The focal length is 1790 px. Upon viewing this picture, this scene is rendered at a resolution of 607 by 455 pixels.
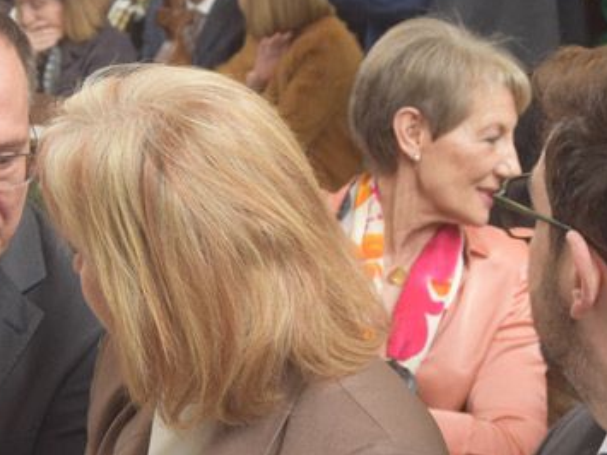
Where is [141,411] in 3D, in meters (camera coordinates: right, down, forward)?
(-0.19, 0.22, 2.12)

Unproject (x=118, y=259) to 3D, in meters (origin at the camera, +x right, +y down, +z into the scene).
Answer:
(-0.20, 0.03, 1.94)

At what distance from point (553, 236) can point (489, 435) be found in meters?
1.20

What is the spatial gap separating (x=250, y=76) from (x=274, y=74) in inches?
6.3

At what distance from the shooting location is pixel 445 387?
315 cm

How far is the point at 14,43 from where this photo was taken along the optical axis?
247cm

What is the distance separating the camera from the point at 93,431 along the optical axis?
2214 mm

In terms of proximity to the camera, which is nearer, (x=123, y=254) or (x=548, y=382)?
(x=123, y=254)

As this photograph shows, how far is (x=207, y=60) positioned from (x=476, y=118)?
12.9ft

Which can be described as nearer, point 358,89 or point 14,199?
point 14,199

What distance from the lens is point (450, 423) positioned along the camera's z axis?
9.67 ft

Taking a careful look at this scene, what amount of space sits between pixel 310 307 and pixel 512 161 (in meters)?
1.60

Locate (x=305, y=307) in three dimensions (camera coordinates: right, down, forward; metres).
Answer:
(0.00, 0.09, 1.95)

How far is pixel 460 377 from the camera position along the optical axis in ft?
10.3

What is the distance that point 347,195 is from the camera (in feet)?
12.1

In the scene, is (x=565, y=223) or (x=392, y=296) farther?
(x=392, y=296)

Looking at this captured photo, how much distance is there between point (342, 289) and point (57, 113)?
0.39 meters

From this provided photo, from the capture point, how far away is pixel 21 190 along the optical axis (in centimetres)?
244

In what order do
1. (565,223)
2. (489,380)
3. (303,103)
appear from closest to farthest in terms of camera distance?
(565,223), (489,380), (303,103)

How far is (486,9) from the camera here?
5355 mm

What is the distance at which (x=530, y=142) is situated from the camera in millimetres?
3663

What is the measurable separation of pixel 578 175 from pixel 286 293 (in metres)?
0.35

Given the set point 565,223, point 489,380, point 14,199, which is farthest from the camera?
point 489,380
